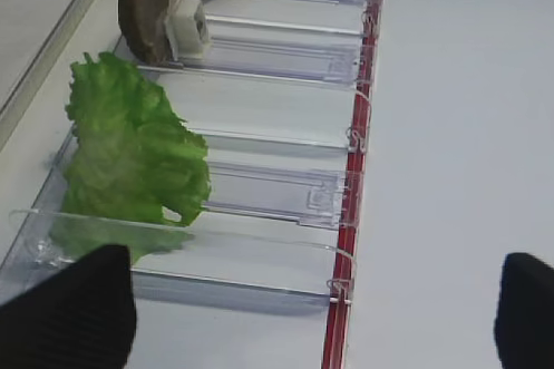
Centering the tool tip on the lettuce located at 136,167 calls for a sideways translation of 9.6 cm to the left.
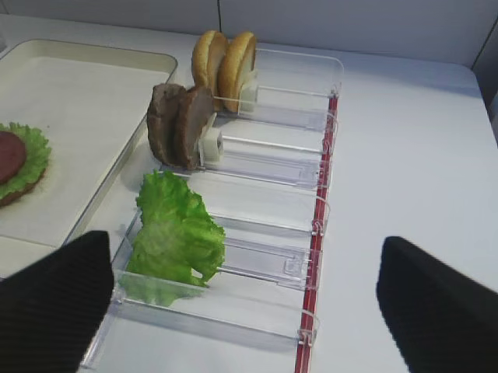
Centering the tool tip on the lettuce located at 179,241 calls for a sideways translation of 5.7 cm to the left.
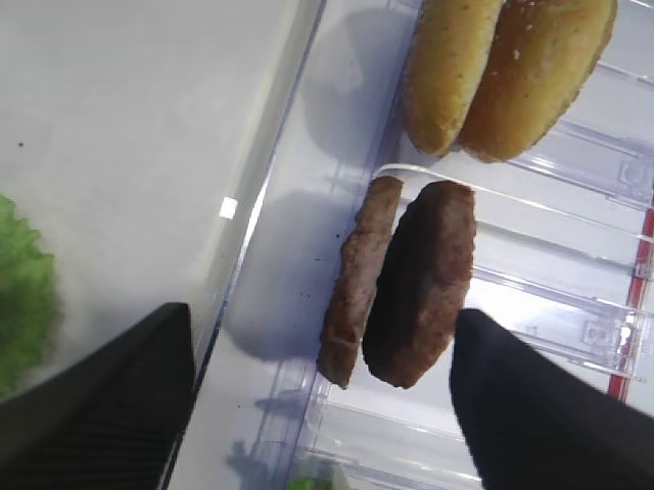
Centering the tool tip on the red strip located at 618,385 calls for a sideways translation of 16.4 cm to the right.
